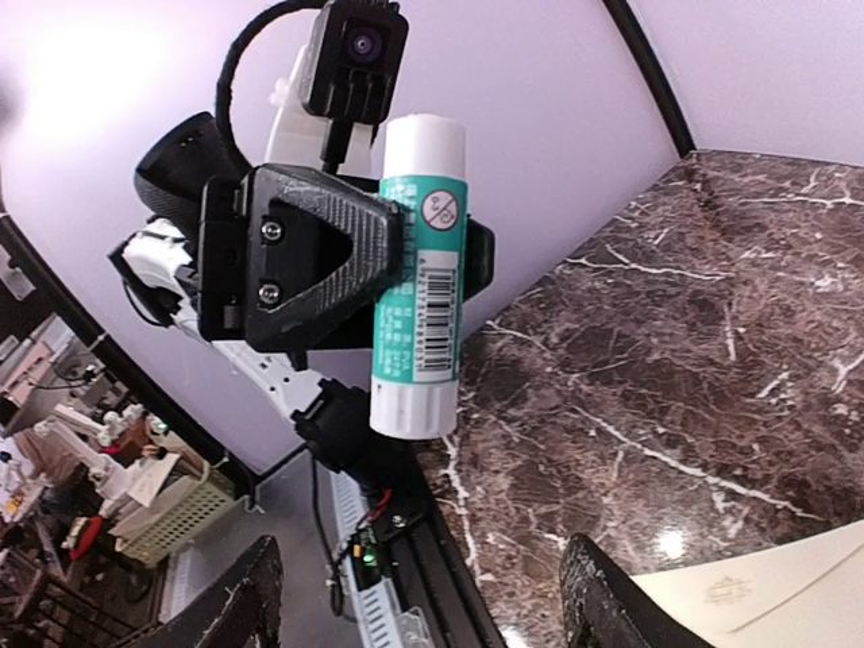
**To put the envelope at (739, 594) at the image centre by sliding the object itself, should it move right or left?
1: left
2: right**
1: left

**Taking rightward in the camera view as positive, is the sideways position of the envelope minus that of the gripper positive or negative?
1: negative
2: positive**
2: positive

